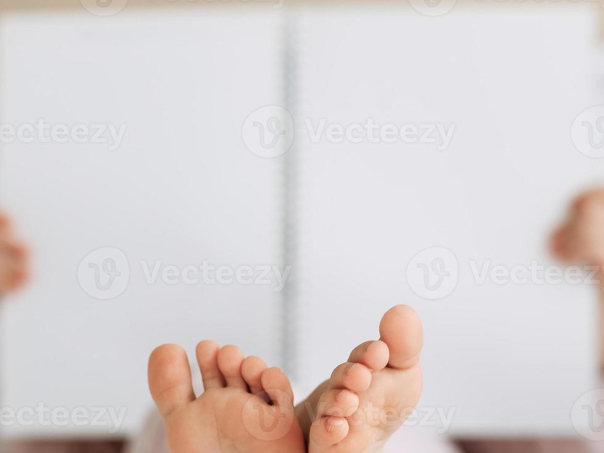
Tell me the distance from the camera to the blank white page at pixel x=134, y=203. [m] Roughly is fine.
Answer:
0.73
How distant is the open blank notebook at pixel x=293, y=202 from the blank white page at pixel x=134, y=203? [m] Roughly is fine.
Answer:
0.11
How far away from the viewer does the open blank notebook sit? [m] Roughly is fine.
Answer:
0.74
